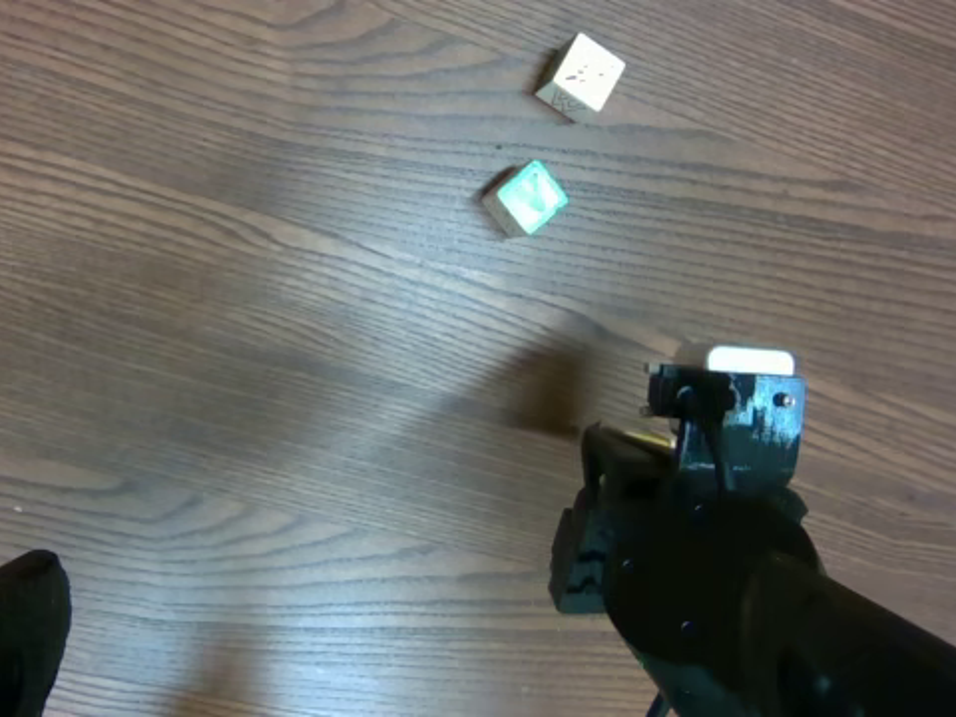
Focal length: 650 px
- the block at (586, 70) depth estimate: 33.7 cm
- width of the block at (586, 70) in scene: 3.5 cm
